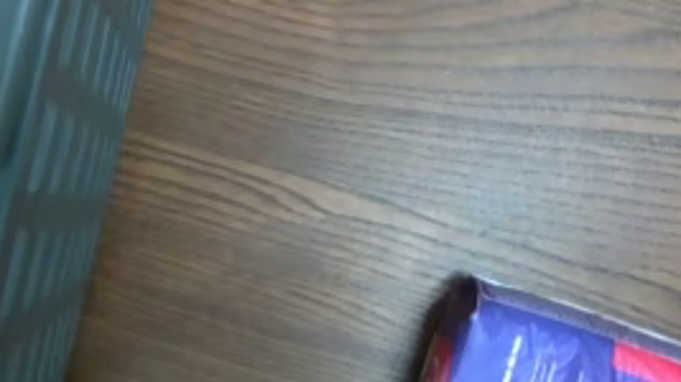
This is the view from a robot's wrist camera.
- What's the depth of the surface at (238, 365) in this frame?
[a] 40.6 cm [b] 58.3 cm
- a
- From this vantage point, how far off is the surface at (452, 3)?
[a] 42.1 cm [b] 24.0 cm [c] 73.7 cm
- a
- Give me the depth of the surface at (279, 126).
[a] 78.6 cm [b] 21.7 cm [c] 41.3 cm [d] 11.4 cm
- c
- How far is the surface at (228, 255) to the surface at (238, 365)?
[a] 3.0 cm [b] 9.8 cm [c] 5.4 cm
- c
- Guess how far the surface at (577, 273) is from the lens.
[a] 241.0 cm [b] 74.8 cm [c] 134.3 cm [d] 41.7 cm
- d
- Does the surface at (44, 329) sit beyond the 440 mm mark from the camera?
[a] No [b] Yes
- a
